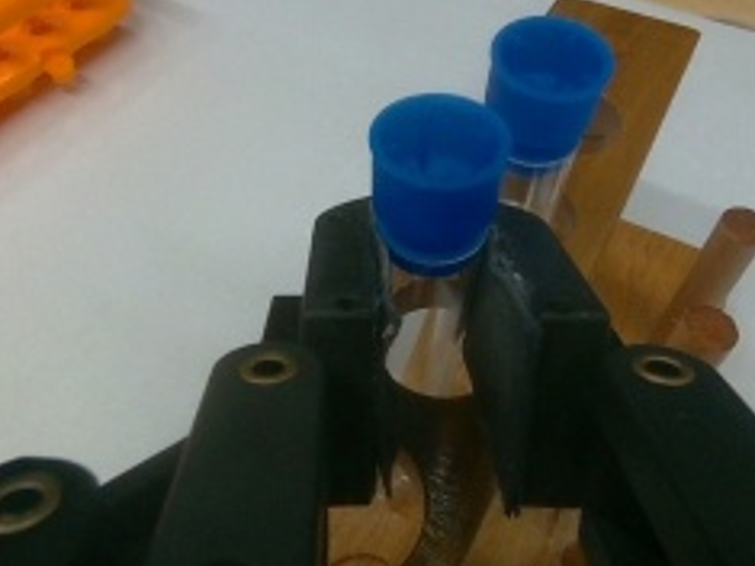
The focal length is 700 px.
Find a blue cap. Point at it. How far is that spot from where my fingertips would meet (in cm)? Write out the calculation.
Where the fingertips would meet: at (410, 265), depth ≈ 11.2 cm
Blue cap: at (438, 136), depth ≈ 7.2 cm
Ahead = object depth − fingertip depth = 7.2 − 11.2 = -4.0 cm
Right of the fingertips ≈ 0.0 cm
Down from the fingertips ≈ -1.6 cm
Distance = √(ahead² + right² + down²) = √((-4.0)² + 0.0² + (-1.6)²) = 4.3 cm
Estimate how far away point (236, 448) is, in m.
0.060
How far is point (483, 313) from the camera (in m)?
0.083
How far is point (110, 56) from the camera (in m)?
0.311
